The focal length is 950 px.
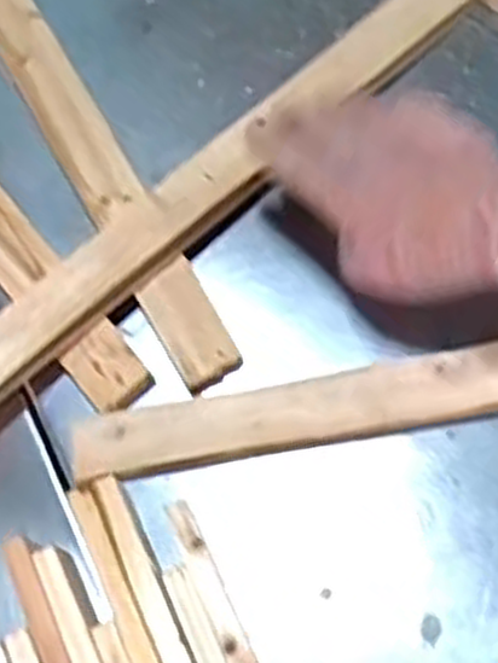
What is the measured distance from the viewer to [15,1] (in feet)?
2.260

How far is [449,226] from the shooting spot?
0.484m

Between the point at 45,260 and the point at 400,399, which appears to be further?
the point at 45,260

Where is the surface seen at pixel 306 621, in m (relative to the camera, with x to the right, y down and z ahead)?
(0.032, 0.165, 0.527)

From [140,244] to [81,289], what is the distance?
47 mm

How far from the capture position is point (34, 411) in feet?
1.953

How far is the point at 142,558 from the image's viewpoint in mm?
518

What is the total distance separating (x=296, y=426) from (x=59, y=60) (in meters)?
0.305

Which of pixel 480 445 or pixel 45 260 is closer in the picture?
pixel 480 445

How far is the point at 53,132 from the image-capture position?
0.653 metres

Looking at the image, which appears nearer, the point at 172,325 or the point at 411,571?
the point at 411,571

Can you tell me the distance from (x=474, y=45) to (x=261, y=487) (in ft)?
1.101

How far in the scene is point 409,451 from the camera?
556 millimetres

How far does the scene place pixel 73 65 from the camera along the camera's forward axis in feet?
2.203

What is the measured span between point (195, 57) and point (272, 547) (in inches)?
13.67

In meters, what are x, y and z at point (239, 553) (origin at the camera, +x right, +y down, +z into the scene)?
(-0.005, 0.129, 0.546)

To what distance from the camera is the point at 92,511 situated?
528mm

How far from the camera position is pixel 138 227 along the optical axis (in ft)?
1.974

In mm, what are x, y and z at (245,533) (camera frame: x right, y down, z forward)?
(-2, 118, 550)

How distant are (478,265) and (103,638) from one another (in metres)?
0.279

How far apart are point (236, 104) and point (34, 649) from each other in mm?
379
